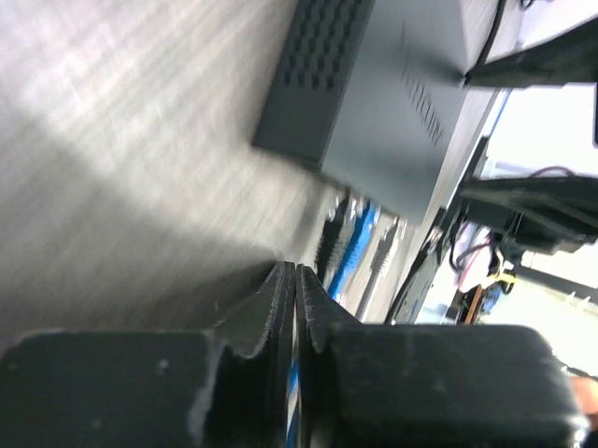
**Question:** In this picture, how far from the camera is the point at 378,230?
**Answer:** Maybe 242mm.

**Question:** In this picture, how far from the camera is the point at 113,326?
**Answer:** Maybe 91mm.

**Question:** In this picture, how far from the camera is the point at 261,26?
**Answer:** Maybe 102mm.

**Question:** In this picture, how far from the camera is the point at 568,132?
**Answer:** Maybe 677mm.

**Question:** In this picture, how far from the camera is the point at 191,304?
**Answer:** Maybe 113mm.

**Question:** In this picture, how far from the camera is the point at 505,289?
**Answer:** Maybe 3241mm.

